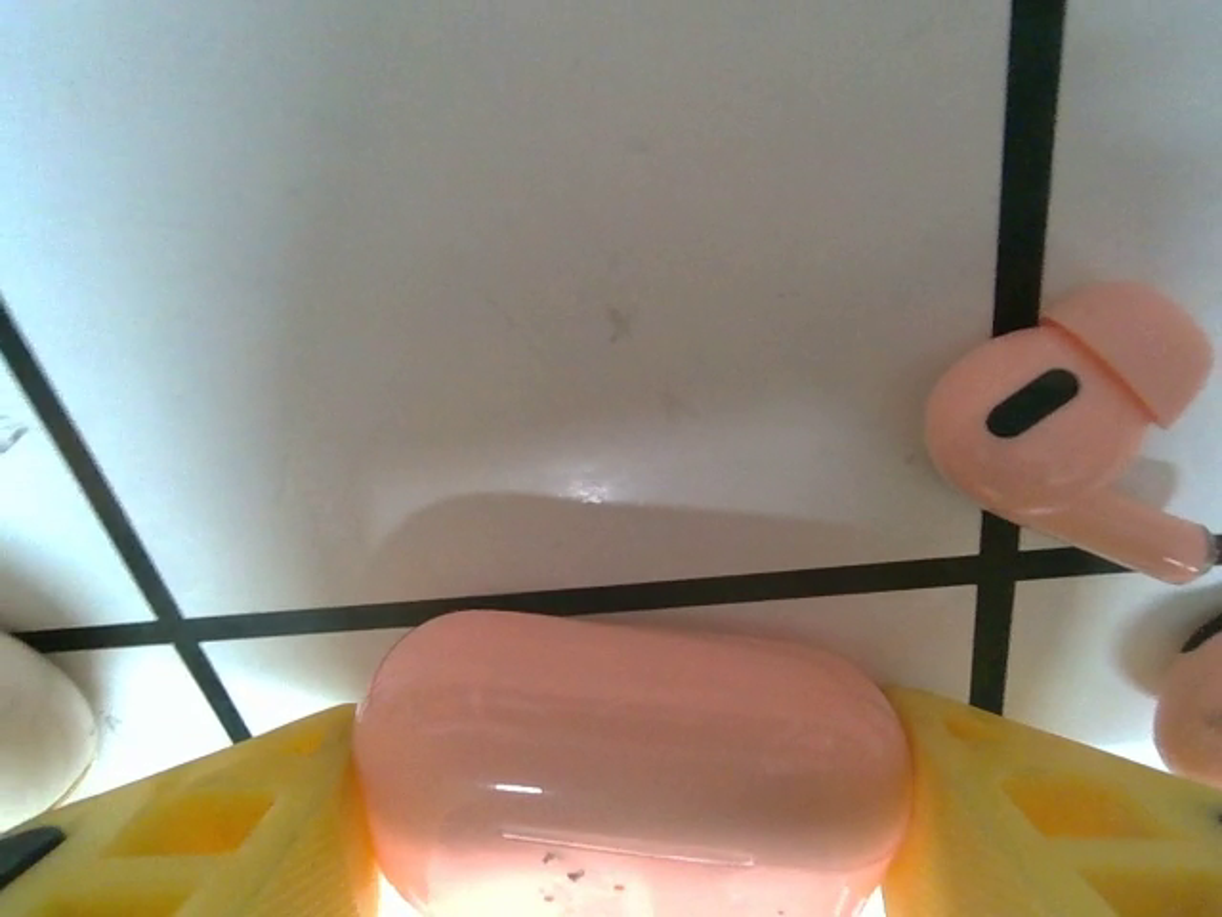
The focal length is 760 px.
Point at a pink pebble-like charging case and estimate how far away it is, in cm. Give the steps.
Pixel: (558, 765)
Opposite edges: (358, 764), (909, 764)
Size in the image = 909 - 358 = 551 px
Physical size ≈ 5.6 cm
Distance = focal length · physical size / size in the image = 760 · 5.6 / 551 = 7.7 cm
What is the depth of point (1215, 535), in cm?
7.6
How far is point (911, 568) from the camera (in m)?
0.081
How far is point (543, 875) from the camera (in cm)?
7.8
